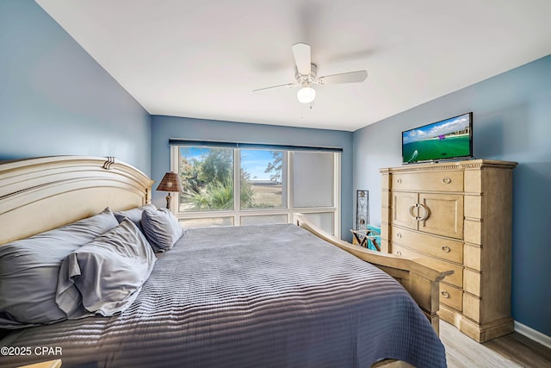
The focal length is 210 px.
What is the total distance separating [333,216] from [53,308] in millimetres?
4082

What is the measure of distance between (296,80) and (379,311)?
202 cm

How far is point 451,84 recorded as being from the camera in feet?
7.56

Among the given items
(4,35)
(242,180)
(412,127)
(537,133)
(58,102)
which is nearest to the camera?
(4,35)

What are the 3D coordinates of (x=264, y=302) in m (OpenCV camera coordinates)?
(-0.05, 0.54, 0.97)

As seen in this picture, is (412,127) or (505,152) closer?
(505,152)

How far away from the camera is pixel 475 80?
2225mm

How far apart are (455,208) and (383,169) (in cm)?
95

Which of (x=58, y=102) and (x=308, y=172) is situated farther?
(x=308, y=172)

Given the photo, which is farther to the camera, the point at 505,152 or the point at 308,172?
the point at 308,172

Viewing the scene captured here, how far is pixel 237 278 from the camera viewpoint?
3.98ft

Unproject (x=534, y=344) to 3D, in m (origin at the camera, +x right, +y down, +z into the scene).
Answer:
(2.16, 1.34, 1.77)

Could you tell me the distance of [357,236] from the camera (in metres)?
3.81

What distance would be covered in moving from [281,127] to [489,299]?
11.1 ft

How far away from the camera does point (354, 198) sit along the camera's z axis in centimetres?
431

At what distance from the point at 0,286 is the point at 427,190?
3026mm

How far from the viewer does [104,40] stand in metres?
1.58

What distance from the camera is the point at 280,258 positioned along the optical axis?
1.55 meters

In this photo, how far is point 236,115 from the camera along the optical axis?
330 centimetres

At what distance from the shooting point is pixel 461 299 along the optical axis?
6.42 feet

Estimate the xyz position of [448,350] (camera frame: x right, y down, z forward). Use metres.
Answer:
(1.41, 1.36, 1.73)

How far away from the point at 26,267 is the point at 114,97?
6.42ft

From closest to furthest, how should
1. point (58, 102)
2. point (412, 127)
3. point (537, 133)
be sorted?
point (58, 102), point (537, 133), point (412, 127)
